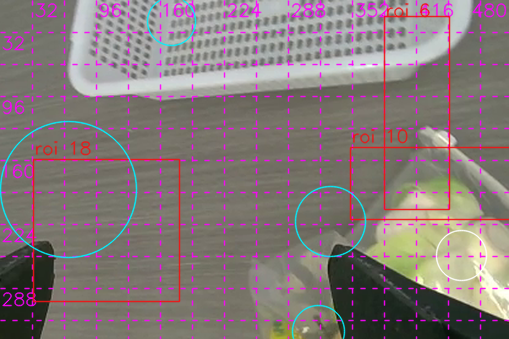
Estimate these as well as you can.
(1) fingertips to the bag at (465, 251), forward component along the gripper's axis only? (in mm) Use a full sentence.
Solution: Along the tool axis, the bag at (465, 251) sits beyond the tool tip by 82 mm.
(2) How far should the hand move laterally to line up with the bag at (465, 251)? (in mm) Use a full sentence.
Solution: Centering the tool tip on the bag at (465, 251) calls for a sideways translation of 170 mm to the right.
